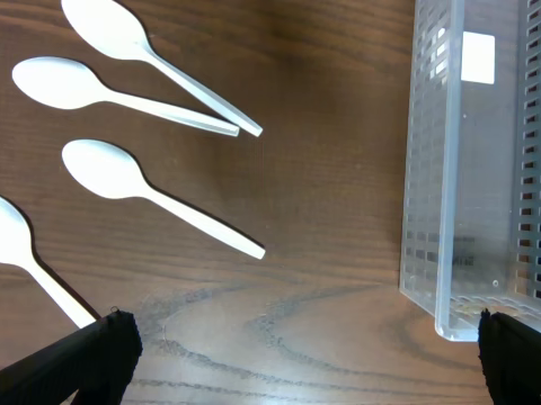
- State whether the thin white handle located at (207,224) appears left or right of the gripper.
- Left
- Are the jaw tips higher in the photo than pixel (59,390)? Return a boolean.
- True
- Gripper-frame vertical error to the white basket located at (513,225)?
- Down 8.8 centimetres
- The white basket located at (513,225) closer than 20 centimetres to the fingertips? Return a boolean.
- False
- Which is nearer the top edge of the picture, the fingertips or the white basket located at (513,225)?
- The white basket located at (513,225)
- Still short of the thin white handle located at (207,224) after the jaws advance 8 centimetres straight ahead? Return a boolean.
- True
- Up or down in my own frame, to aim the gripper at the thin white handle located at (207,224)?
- Down
